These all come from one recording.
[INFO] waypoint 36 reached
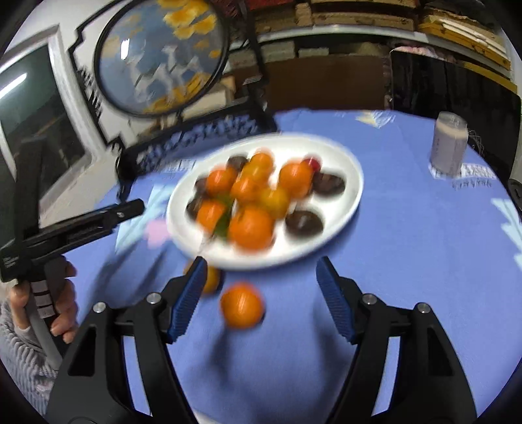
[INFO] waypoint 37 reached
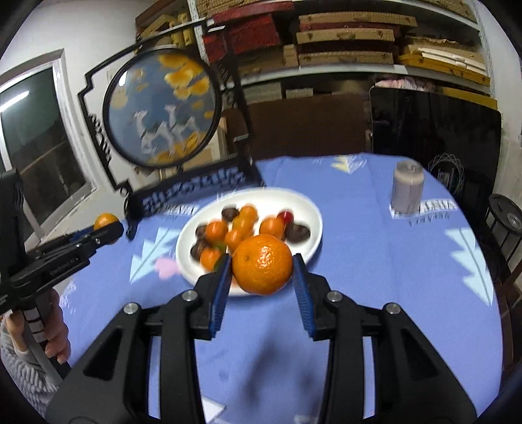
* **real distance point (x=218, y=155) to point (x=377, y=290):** 119 centimetres
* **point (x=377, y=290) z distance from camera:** 22 centimetres
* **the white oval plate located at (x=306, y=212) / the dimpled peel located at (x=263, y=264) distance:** 26 centimetres
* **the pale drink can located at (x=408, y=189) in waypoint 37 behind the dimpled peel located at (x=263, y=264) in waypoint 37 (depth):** 17 centimetres
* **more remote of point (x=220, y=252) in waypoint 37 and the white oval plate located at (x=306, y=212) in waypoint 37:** the white oval plate located at (x=306, y=212) in waypoint 37
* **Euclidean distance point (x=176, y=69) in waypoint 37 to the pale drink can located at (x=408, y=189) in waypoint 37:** 53 centimetres
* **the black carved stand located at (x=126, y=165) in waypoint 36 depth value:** 39 centimetres
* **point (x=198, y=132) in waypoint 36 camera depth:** 40 centimetres
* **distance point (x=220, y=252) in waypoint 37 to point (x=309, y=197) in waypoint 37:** 24 centimetres
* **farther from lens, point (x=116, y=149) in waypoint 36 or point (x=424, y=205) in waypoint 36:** point (x=116, y=149) in waypoint 36
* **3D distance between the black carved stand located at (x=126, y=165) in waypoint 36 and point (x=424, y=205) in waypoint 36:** 57 centimetres
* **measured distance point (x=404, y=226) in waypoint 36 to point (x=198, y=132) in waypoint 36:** 41 centimetres
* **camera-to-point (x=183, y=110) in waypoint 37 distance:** 40 centimetres
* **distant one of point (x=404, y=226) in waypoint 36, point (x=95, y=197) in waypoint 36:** point (x=95, y=197) in waypoint 36
